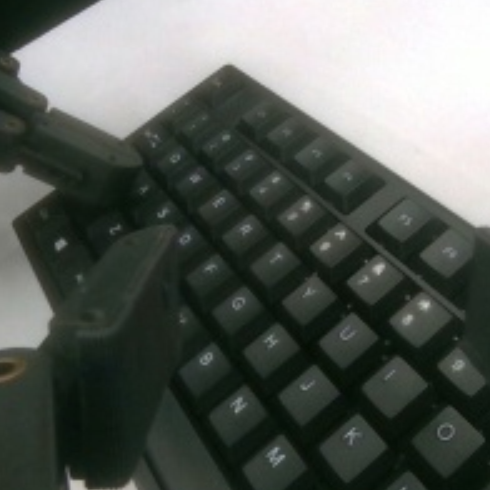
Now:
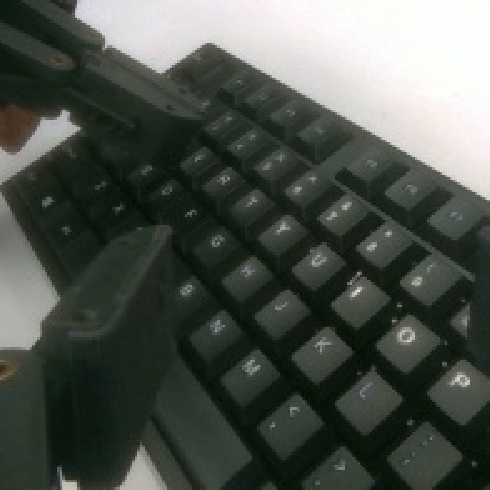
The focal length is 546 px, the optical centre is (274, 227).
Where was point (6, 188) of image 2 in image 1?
[18, 223]
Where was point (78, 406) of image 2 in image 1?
on the gripper
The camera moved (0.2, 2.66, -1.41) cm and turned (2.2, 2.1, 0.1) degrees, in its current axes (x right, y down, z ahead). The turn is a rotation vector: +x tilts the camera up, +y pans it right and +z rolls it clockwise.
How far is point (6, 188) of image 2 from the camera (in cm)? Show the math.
In image 1: (18, 223)
Lens distortion: small
Corrected for the turn = (18, 223) rotated by (-2.2, -2.1, -0.1) degrees = (-7, 245)
Shift in y = 245 - 188 = 57 px
Pixels from centre = 245 - 227 = 18 px
Depth = (focal length * move down - pixels from centre * move ahead) / shift = (546 * 2.66 - 18 * (-1.41)) / 57 = (1452.36 - (-25.38)) / 57 = 1477.74 / 57 = 25.9 cm
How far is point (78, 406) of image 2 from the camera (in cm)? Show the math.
In image 1: it moves with the camera, so can't triangulate
Estimated depth ≈ 6.8 cm
